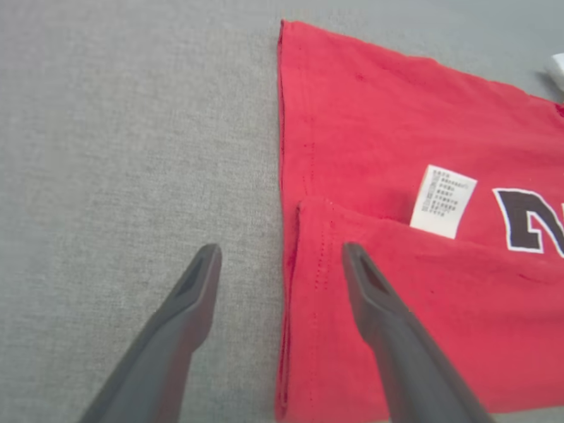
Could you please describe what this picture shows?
A red piece of fabric, partly folded over and bearing a white tag and a black mark outlined in white, lies on a grey textured surface, with two dark gripper fingers reaching in from the bottom.
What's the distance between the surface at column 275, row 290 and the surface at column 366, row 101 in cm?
about 14.3 cm
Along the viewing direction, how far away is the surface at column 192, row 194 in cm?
about 15.5 cm
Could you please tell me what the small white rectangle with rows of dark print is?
A fabric tag or label
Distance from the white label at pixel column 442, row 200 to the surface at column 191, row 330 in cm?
about 13.6 cm
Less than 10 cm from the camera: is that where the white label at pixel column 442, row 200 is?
no
